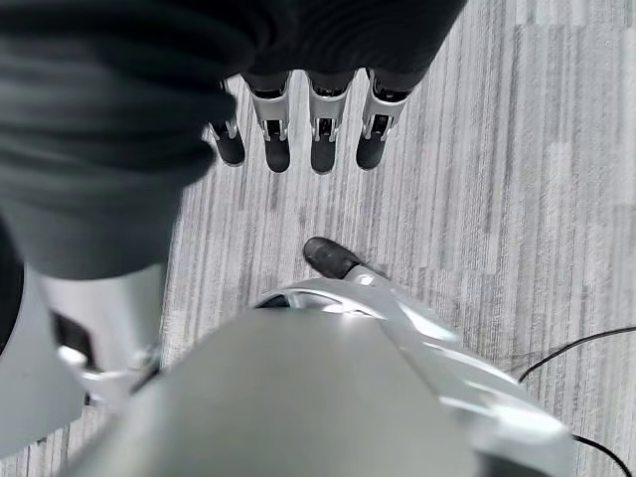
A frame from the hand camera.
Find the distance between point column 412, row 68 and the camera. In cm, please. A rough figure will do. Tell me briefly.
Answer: It's roughly 9 cm from the lens.
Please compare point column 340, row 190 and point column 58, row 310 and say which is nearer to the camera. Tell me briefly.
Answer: Point column 58, row 310 sits closer.
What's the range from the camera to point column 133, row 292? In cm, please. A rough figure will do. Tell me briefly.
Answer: Approximately 7 cm.
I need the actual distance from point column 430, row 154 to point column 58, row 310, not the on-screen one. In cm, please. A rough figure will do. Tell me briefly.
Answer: That's roughly 63 cm.
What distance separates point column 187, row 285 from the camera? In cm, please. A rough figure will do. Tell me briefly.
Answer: That's 64 cm.
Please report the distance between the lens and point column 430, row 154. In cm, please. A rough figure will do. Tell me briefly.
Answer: It's roughly 59 cm from the lens.
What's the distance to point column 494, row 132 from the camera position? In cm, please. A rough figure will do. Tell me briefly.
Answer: It's about 58 cm away.
